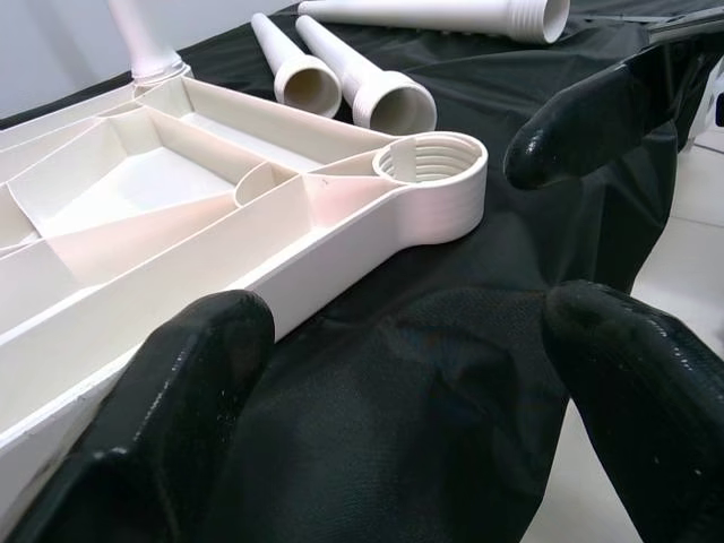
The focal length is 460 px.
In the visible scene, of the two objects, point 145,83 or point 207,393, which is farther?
point 145,83

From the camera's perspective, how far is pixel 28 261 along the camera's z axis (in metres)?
0.219

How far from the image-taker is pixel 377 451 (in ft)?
0.482

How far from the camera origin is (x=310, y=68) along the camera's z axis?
32.9 cm

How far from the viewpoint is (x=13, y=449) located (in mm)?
133

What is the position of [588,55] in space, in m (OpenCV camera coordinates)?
(0.178, -0.172, 0.369)

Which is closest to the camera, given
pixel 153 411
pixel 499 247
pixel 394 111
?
pixel 153 411

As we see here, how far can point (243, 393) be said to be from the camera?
0.286ft

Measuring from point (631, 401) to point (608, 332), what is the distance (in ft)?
0.037

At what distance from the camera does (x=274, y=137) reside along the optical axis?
12.52 inches

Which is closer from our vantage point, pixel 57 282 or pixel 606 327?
pixel 606 327

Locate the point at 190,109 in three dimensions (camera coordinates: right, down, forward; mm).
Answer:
(-154, -139, 396)

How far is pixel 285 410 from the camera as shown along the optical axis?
0.161 m

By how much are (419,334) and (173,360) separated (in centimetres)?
12.3

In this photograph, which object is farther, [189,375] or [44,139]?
[44,139]

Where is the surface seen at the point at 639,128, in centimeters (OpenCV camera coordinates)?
(9.7, -5.0, 16.4)

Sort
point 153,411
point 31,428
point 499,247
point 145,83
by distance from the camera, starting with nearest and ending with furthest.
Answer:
point 153,411 → point 31,428 → point 499,247 → point 145,83

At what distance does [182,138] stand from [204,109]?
64 millimetres

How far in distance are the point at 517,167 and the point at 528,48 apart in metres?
0.334

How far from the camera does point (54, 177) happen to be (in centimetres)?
30.6

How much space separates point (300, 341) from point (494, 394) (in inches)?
3.05

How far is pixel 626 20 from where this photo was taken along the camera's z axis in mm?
436
